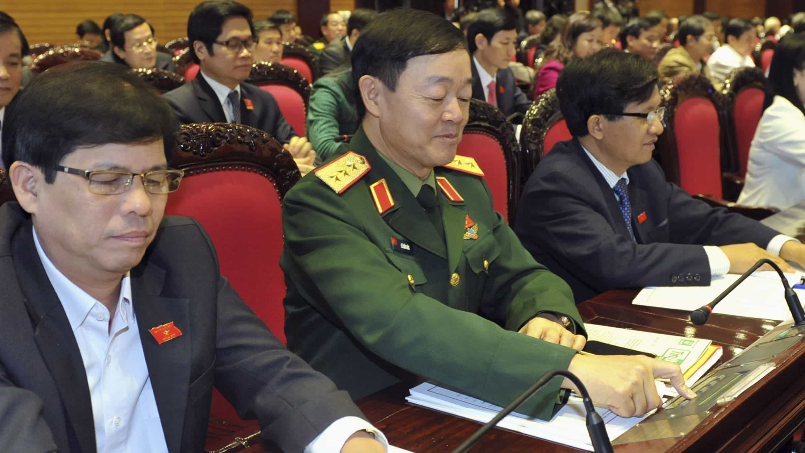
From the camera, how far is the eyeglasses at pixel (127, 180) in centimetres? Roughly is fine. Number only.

162

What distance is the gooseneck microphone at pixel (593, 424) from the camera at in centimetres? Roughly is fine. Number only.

157

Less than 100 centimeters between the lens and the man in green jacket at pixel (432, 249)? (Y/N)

N

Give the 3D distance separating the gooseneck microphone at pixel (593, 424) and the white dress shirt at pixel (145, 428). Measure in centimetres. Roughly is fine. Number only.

56

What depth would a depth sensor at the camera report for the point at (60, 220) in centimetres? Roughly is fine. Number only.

161

